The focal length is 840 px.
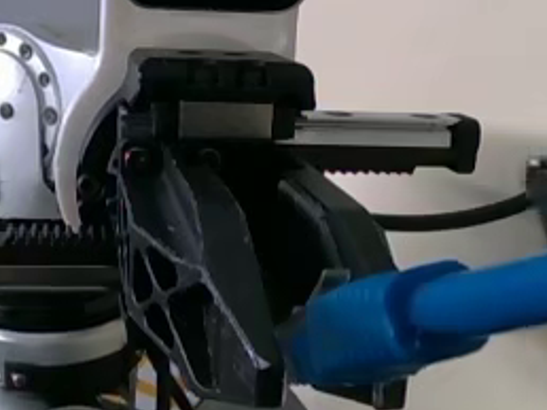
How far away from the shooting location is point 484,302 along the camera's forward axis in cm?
7.7

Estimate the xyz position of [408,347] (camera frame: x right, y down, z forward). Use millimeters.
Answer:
(13, 13, 84)

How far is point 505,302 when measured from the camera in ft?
0.246

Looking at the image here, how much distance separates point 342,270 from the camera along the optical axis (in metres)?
0.134

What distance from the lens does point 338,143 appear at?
0.608ft

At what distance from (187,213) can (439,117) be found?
79 mm

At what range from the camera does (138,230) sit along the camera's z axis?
14.9 centimetres

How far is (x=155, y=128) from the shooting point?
0.552 feet

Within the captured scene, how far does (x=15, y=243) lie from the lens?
0.249 m

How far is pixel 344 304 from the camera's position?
91 mm

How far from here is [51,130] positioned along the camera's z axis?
0.794 ft

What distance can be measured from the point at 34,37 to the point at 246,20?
3.71 inches

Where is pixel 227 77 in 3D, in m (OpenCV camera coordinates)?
(-0.010, -0.027, 0.172)

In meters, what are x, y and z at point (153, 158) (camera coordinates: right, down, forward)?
(-0.024, -0.009, 0.166)
